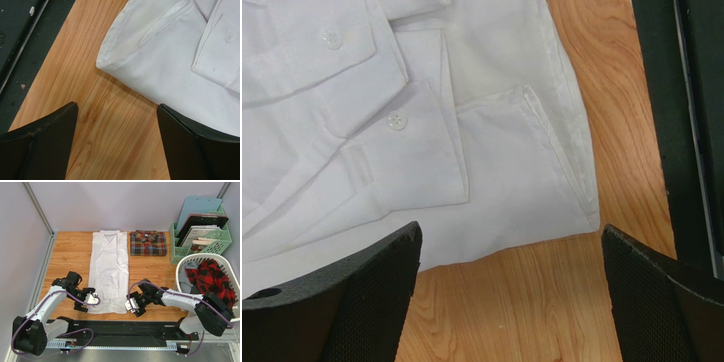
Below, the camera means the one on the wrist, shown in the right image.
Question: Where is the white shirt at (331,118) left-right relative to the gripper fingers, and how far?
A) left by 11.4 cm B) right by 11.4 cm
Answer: A

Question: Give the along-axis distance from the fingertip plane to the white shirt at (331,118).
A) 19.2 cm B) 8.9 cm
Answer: B

